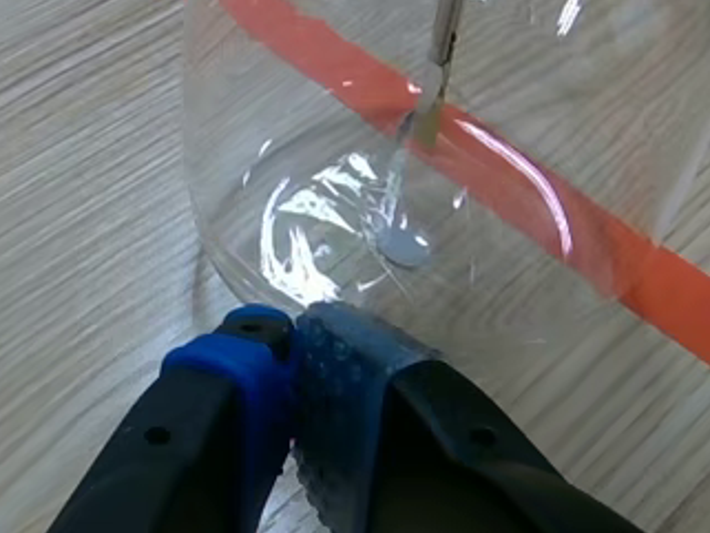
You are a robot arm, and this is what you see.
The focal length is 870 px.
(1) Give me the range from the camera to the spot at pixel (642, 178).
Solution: Around 21.1 centimeters.
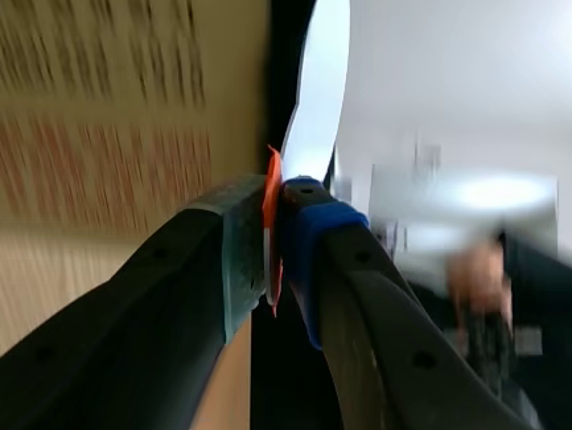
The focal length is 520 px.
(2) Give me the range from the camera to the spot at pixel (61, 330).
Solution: Around 7.1 centimeters.
